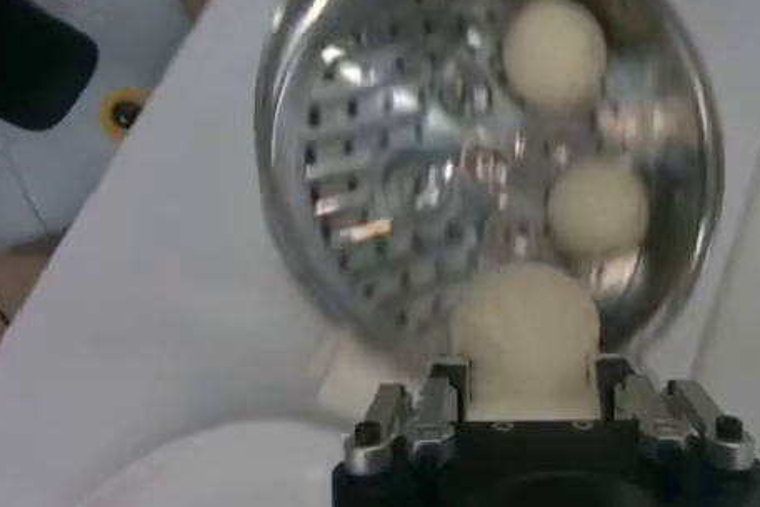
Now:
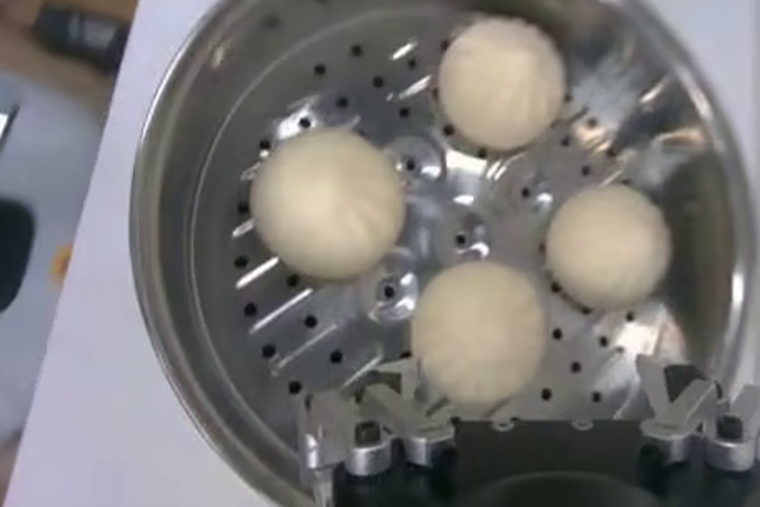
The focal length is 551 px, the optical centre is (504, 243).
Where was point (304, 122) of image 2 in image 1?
[393, 29]
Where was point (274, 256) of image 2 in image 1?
[339, 123]
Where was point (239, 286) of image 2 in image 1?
[306, 135]
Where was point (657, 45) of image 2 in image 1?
[685, 64]
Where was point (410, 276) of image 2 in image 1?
[438, 175]
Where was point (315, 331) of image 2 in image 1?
[353, 194]
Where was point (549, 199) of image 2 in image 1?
[565, 155]
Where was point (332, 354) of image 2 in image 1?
[360, 215]
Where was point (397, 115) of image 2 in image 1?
[466, 51]
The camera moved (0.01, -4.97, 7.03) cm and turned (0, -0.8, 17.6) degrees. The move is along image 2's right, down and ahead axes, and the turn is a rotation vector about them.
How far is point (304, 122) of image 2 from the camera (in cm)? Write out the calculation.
In image 1: (393, 29)
Lens distortion: small
Without the rotation = (393, 29) rotated by (0, 0.8, -17.6) degrees = (342, 72)
Shift in y = 72 − 122 = -50 px
Pixels from centre = 72 − 243 = -171 px
Depth = (focal length × move down − pixels from centre × move ahead) / shift = (551 × (-4.97) − (-171) × 7.03) / (-50) = (-2738.47 − (-1202.13)) / (-50) = -1536.34 / (-50) = 30.7 cm
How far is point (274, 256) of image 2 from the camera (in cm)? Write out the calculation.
In image 1: (339, 123)
Lens distortion: small
Without the rotation = (339, 123) rotated by (0, 0.8, -17.6) degrees = (319, 178)
Shift in y = 178 − 256 = -78 px
Pixels from centre = 178 − 243 = -65 px
Depth = (focal length × move down − pixels from centre × move ahead) / shift = (551 × (-4.97) − (-65) × 7.03) / (-78) = (-2738.47 − (-456.95)) / (-78) = -2281.52 / (-78) = 29.3 cm
